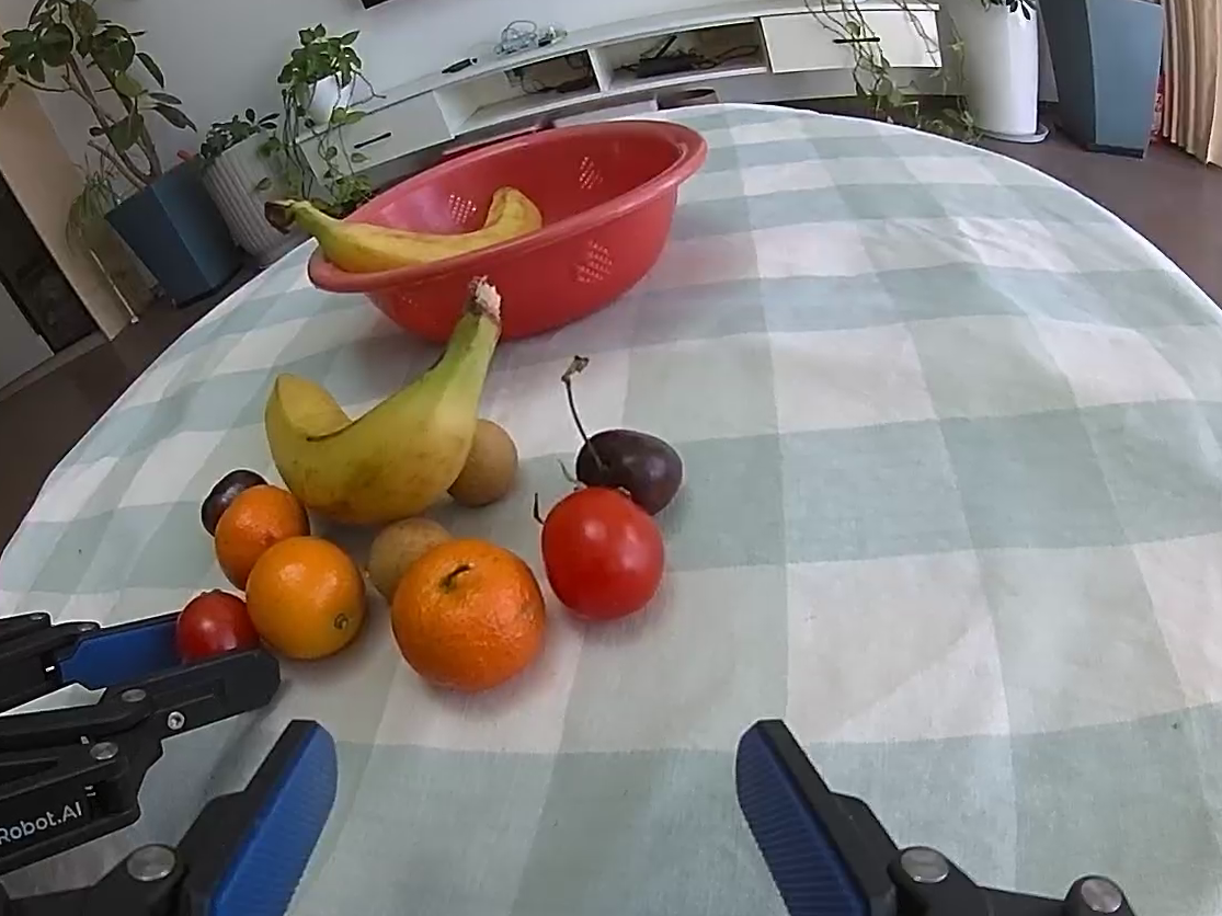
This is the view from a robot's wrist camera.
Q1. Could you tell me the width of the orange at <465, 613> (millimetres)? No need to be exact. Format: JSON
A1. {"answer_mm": 36}

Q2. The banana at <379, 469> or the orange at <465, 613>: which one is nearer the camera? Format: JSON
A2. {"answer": "orange"}

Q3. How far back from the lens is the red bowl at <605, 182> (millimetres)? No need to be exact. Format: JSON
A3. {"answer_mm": 322}

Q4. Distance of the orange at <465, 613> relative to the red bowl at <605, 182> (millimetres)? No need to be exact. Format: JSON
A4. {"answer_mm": 278}

